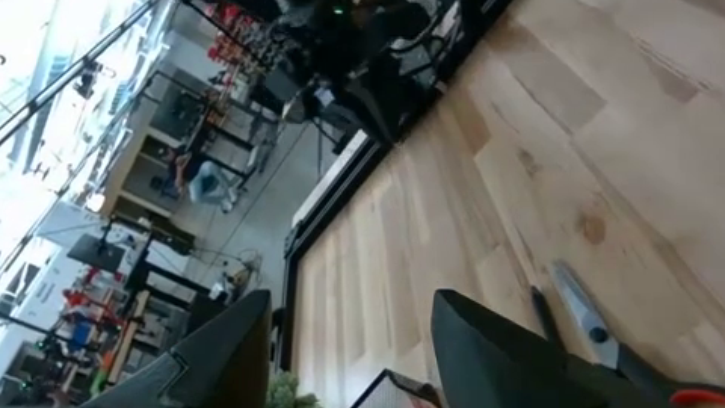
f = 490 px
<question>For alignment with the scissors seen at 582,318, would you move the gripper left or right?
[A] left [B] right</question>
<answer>B</answer>
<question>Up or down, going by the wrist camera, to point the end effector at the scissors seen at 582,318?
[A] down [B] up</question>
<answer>A</answer>
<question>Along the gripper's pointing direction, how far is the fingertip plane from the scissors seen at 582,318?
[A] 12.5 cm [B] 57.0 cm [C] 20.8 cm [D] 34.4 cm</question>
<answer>C</answer>
